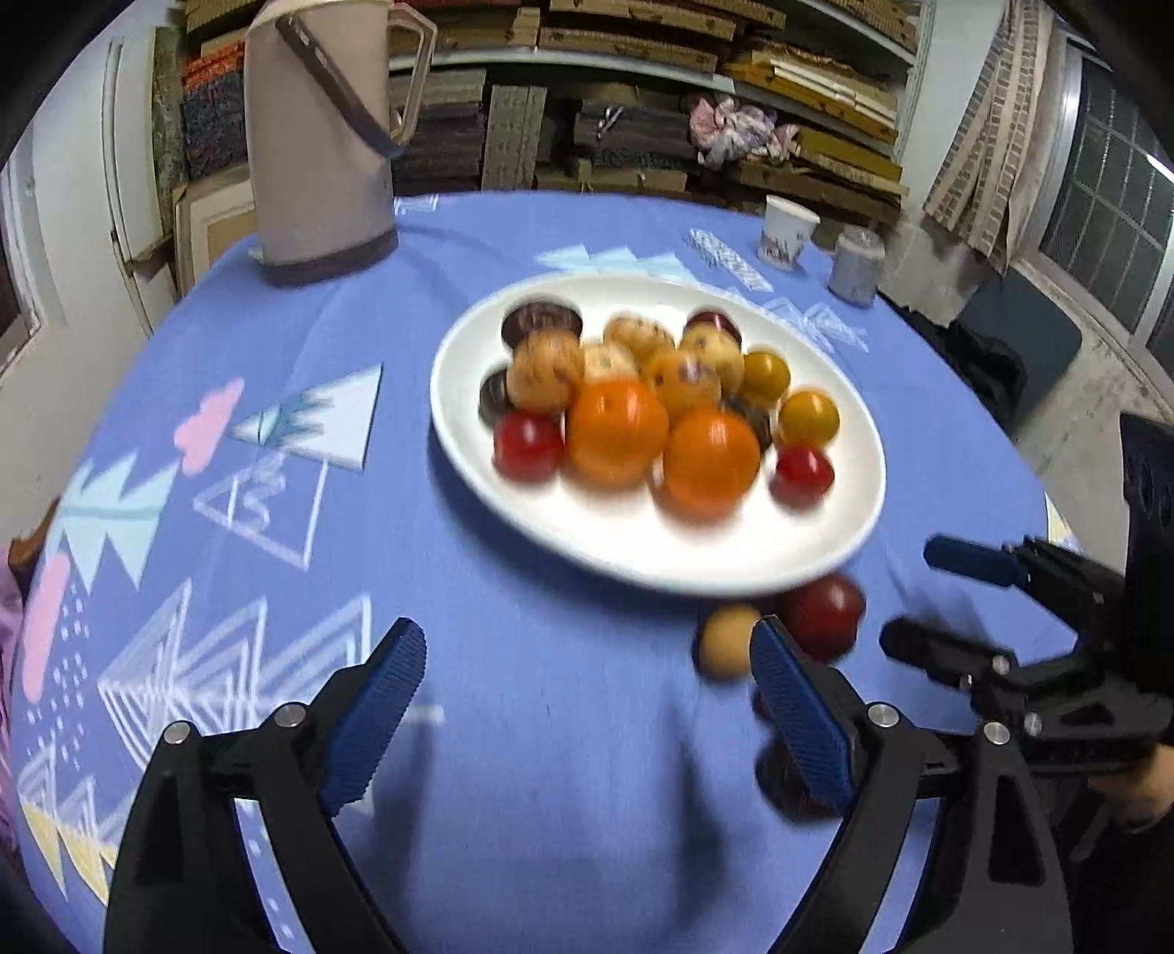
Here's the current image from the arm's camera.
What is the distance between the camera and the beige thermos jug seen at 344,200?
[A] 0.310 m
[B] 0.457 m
[A]
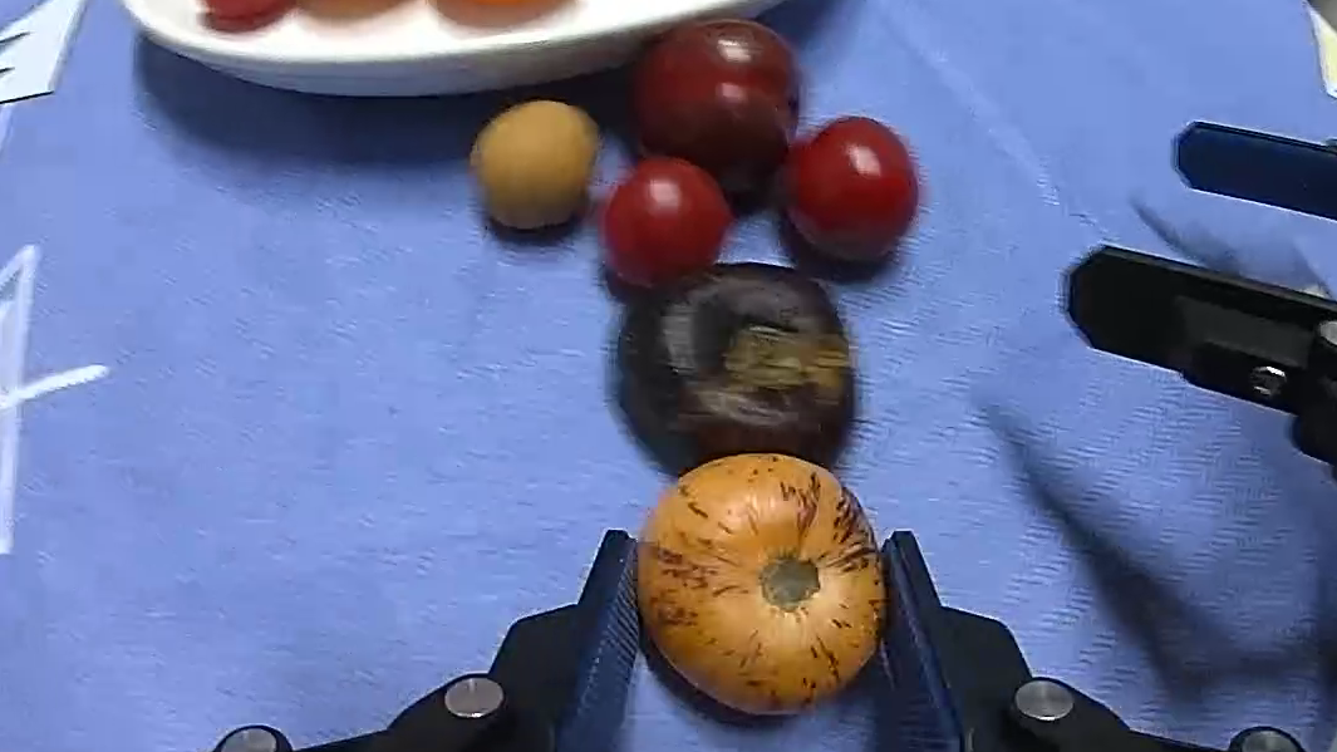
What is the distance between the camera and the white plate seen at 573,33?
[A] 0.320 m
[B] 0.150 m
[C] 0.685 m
[B]
